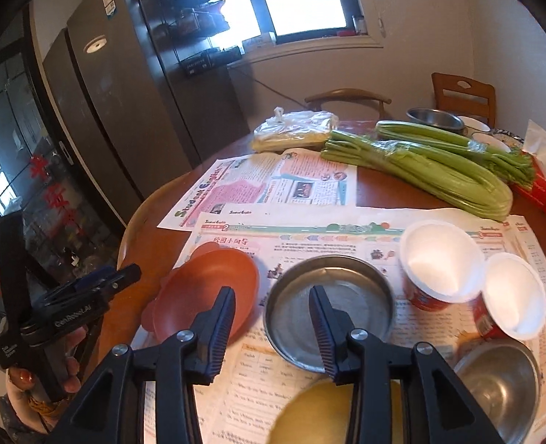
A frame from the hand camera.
Which one's further back, the tall fridge @ (104, 116) or the flat steel dish @ (359, 301)? Use a full sentence. Answer: As for the tall fridge @ (104, 116) and the flat steel dish @ (359, 301), the farther away is the tall fridge.
Compute the depth of the surface at (426, 80) in camera coordinates. Use a full sentence. Answer: The z-distance from the camera to the surface at (426, 80) is 34.8 inches.
Could you tell me how far apart the surface at (426, 80) and the tall fridge @ (104, 116) really are? Use a full sentence. Answer: The distance from the surface at (426, 80) to the tall fridge @ (104, 116) is 68.6 inches.
In terms of depth, which comes first from the camera: the plastic-wrapped packet @ (295, 131) or the round wooden table @ (151, 249)? Use a full sentence. Answer: Of the plastic-wrapped packet @ (295, 131) and the round wooden table @ (151, 249), the shallower in depth is the round wooden table.
camera to the surface at (405, 251) distance pls
Use a full sentence. Answer: The camera sees the surface at (405, 251) at a depth of 7.8 inches.
Estimate how far from the lens the surface at (431, 186) is. Tell me briefly. Answer: The depth of the surface at (431, 186) is 11.9 inches.
What is the distance between the camera and the yellow plate @ (313, 418)? Use a full sentence. Answer: The z-distance from the camera to the yellow plate @ (313, 418) is 5.2 inches.
